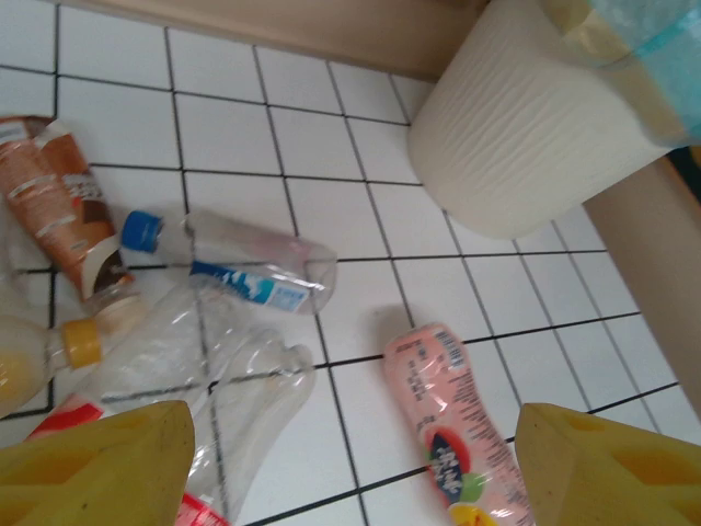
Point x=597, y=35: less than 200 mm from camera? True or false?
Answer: False.
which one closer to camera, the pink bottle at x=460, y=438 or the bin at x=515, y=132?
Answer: The pink bottle is closer to the camera.
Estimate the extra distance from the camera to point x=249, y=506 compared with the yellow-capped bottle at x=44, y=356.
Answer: Roughly 46 mm.
